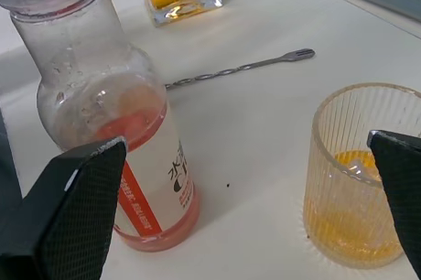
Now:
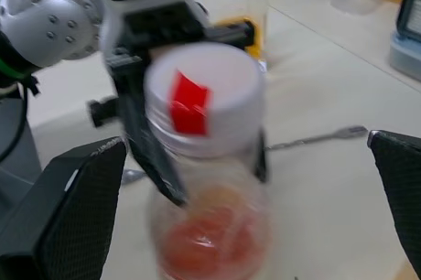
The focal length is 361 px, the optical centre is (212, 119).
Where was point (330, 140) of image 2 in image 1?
[277, 63]
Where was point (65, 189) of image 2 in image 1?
on the gripper
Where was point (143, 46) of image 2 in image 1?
out of view
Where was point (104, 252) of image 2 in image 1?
on the gripper
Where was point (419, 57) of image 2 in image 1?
out of view
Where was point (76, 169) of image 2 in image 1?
on the gripper
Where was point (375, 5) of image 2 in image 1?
out of view
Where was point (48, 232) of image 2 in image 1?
on the gripper
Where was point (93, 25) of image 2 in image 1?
out of view
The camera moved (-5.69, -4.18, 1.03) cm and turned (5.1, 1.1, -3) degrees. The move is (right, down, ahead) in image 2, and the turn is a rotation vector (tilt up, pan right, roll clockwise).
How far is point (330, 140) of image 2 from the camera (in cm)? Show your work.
Same point in image 1: (277, 63)
Lens distortion: small
With the camera's turn undone = (277, 63) rotated by (-5.1, -1.1, 3) degrees = (271, 99)
Shift in x = 271 - 330 = -59 px
Pixels from centre = 271 - 212 = 59 px
Depth = (focal length × move right - pixels from centre × move ahead) / shift = (361 × (-5.69) - 59 × 1.03) / (-59) = (-2054.09 - 60.77) / (-59) = -2114.86 / (-59) = 35.8 cm
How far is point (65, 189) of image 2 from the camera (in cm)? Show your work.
Same point in image 1: it moves with the camera, so can't triangulate
Depth ≈ 6.7 cm
